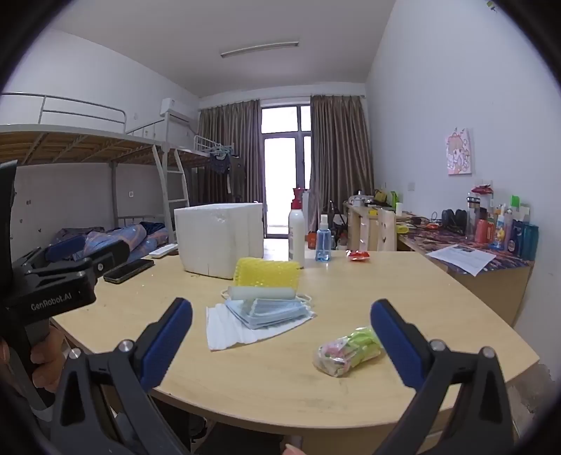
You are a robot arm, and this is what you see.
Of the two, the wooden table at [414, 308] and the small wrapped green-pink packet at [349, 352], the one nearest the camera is the small wrapped green-pink packet.
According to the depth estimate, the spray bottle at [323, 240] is 57.7 cm from the camera.
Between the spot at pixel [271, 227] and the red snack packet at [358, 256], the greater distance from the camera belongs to the spot at pixel [271, 227].
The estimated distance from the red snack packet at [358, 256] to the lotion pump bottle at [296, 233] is 19.2 cm.
